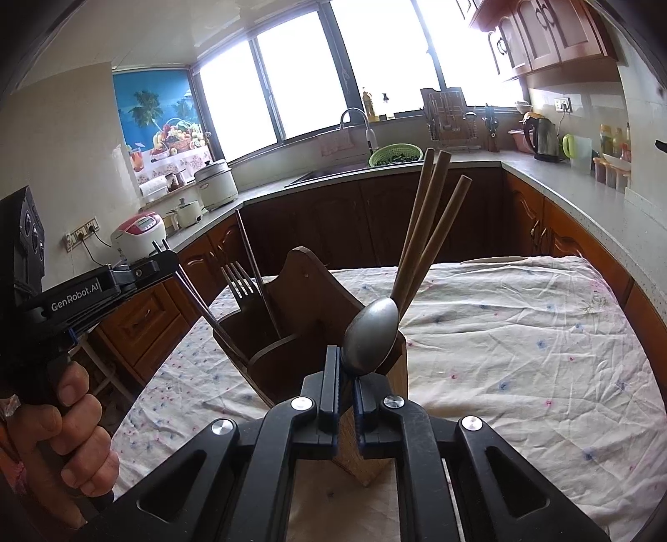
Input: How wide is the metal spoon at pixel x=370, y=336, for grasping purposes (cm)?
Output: Approximately 2 centimeters.
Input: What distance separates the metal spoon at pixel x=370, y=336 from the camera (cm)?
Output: Approximately 10 centimeters.
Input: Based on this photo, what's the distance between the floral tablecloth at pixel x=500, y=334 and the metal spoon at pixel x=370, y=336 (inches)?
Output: Approximately 10 inches.
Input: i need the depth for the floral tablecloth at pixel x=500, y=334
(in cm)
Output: Approximately 27 centimeters.
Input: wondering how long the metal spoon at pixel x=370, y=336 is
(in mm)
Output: Approximately 34 millimeters.
